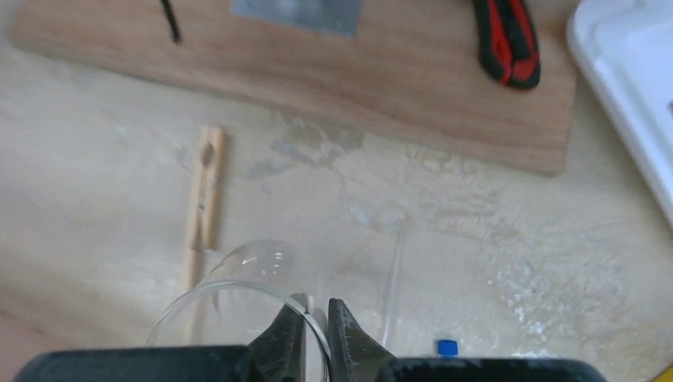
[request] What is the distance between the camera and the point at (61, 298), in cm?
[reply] 27.6 cm
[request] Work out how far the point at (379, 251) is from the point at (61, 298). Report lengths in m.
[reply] 0.227 m
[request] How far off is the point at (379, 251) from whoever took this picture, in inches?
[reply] 11.3 in
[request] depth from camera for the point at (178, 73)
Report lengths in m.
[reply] 0.308 m
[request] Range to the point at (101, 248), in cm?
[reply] 28.5 cm
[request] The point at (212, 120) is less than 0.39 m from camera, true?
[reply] Yes
